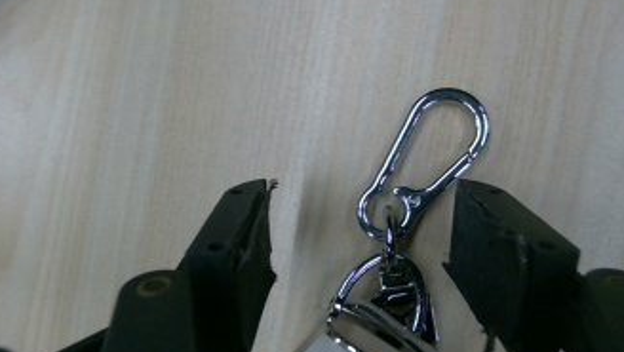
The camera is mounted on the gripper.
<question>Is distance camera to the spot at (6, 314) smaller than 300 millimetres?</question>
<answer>Yes</answer>
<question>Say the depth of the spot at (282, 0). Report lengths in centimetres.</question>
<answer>12.3 centimetres</answer>
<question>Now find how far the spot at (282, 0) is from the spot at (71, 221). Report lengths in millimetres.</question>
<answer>101 millimetres</answer>
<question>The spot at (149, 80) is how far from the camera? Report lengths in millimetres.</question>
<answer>134 millimetres</answer>
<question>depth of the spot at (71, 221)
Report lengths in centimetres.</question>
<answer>14.3 centimetres</answer>
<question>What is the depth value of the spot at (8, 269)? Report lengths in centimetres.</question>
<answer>14.9 centimetres</answer>
